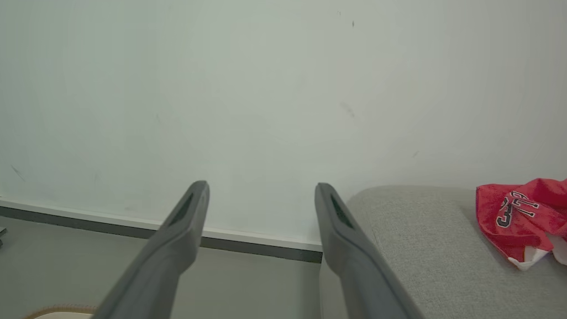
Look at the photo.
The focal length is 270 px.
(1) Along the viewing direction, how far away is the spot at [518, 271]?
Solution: 29cm
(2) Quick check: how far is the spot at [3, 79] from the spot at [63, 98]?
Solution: 17cm
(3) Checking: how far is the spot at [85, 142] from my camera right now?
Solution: 66cm
